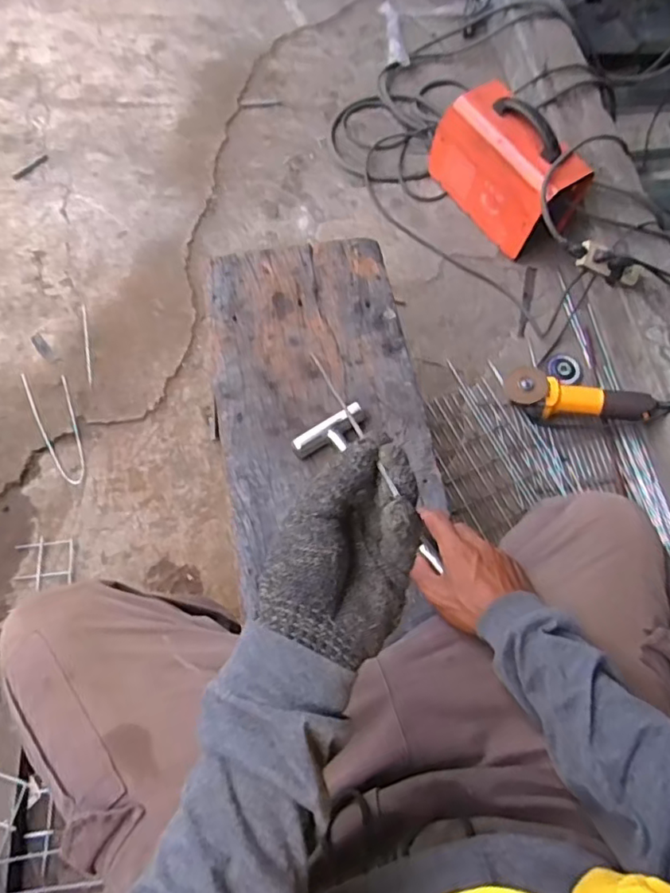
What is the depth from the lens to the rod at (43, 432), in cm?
110.0
